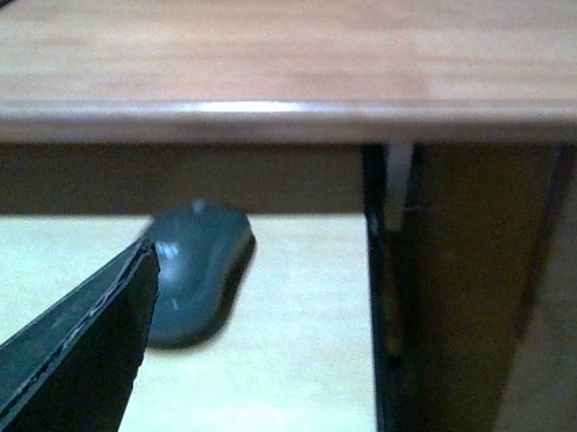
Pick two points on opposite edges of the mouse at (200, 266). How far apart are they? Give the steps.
Real size ≈ 7.8 cm
Edges: (198, 200), (204, 340)
Size in pixels = √((204 - 198)² + (340 - 200)²) = 140 px
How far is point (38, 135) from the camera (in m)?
0.307
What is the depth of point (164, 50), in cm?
37.4
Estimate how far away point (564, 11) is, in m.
0.424
